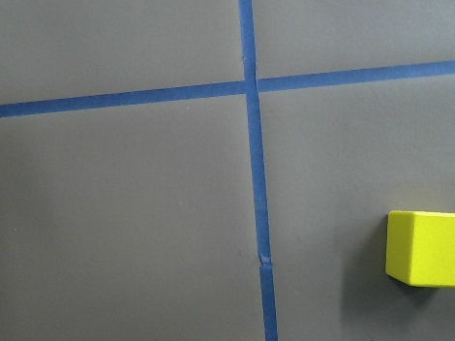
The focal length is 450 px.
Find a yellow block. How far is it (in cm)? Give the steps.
Pixel: (439, 249)
Opposite edges: (435, 286), (438, 212)
Span in pixels = √((438 − 435)² + (286 − 212)²) = 74 px
True span ≈ 4.9 cm
Depth = focal length × true span / span in pixels = 450 × 4.9 / 74 = 29.8 cm
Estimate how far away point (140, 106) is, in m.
0.35
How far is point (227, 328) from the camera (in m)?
0.35
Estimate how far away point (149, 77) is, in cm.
34.7
